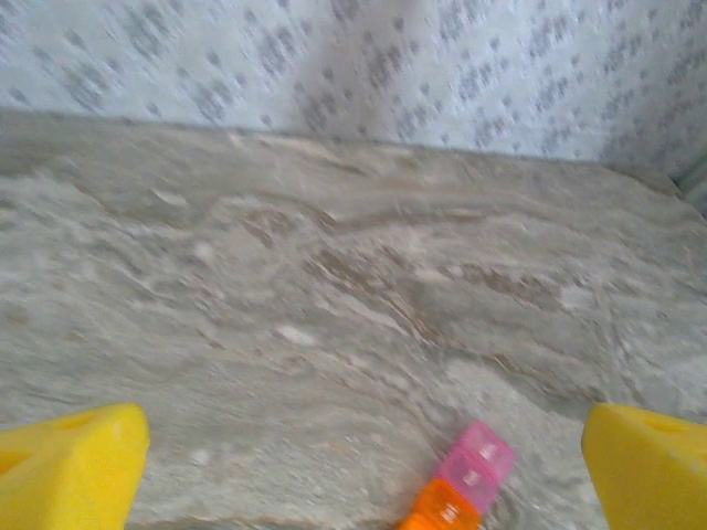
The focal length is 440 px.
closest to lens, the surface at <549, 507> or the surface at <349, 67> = The surface at <549, 507>
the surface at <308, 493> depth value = 29.4 centimetres
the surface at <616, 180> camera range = 66.7 centimetres
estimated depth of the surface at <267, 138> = 49.5 centimetres
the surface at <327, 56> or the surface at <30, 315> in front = The surface at <30, 315>
